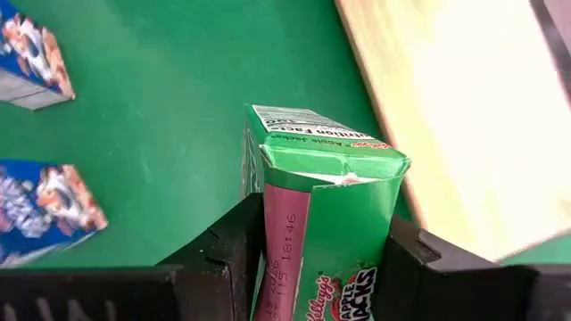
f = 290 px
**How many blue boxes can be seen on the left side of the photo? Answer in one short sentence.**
There are two blue boxes on the left side.

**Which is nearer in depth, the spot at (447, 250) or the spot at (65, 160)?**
The spot at (447, 250) is the nearer one.

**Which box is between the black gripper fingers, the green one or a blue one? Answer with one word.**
Green

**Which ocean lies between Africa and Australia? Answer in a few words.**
The Indian Ocean

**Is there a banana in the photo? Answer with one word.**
No

